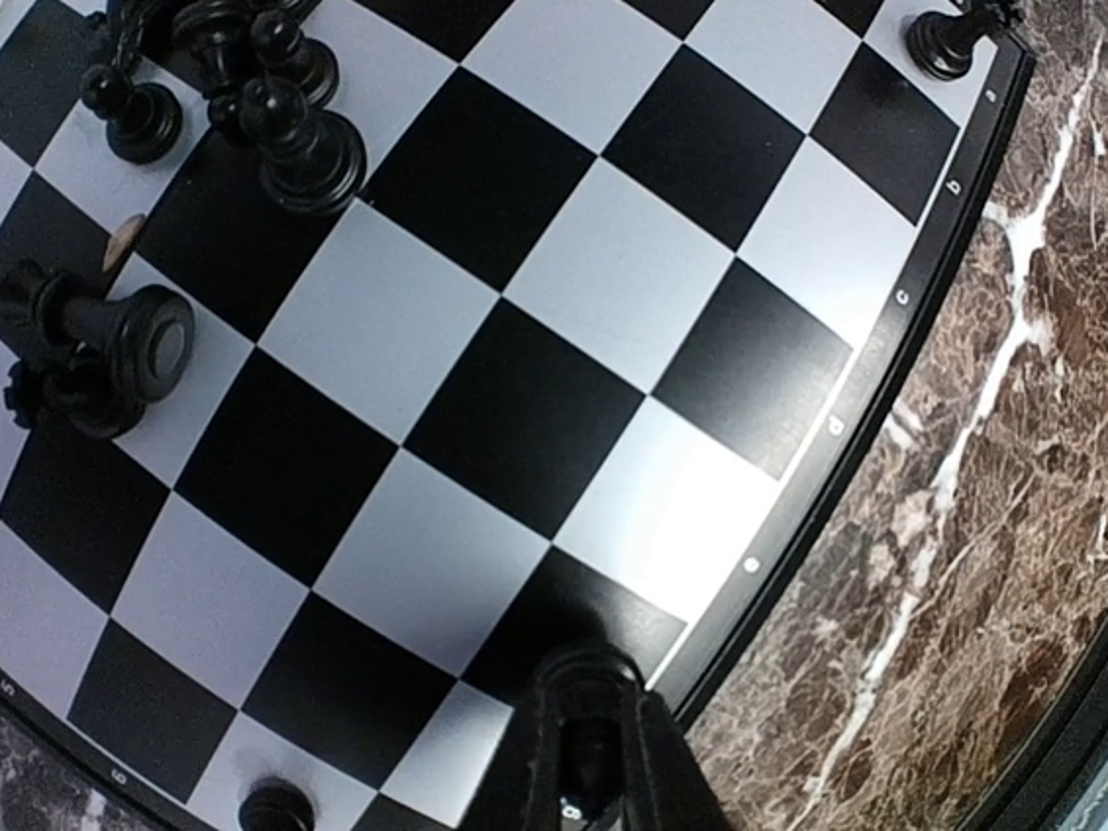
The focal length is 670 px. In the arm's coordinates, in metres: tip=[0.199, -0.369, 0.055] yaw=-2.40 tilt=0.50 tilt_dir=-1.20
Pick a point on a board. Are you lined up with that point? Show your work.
Board: at (538, 400)
Where the gripper would land: (576, 686)
Error right in the picture ≈ -0.004 m
Error up in the picture ≈ 0.049 m
Picture right, in the arm's axes = (cos(yaw), sin(yaw)) = (cos(-2.40), sin(-2.40)) = (-0.737, -0.675)
Picture up, in the arm's axes = (-sin(yaw), cos(yaw)) = (0.675, -0.737)
Move = error right × picture right + error up × picture up = -0.004 × (-0.737, -0.675) + 0.049 × (0.675, -0.737) = (0.036, -0.033) m
Goal = tip + move = (0.199, -0.369) + (0.036, -0.033) = (0.235, -0.402) m
Distance to move = √(0.036² + (-0.033)²) = 0.049 m
Lined up (within 0.02 m)? 0.049 ≥ 0.02, so no
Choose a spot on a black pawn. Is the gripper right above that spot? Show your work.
Black pawn: at (310, 146)
Where the gripper would land: (576, 686)
Error right in the picture ≈ -0.041 m
Error up in the picture ≈ 0.088 m
Picture right, in the arm's axes = (cos(yaw), sin(yaw)) = (cos(-2.40), sin(-2.40)) = (-0.737, -0.675)
Picture up, in the arm's axes = (-sin(yaw), cos(yaw)) = (0.675, -0.737)
Move = error right × picture right + error up × picture up = -0.041 × (-0.737, -0.675) + 0.088 × (0.675, -0.737) = (0.090, -0.037) m
Goal = tip + move = (0.199, -0.369) + (0.090, -0.037) = (0.289, -0.406) m
Distance to move = √(0.090² + (-0.037)²) = 0.097 m
Lined up (within 0.02 m)? 0.097 ≥ 0.02, so no
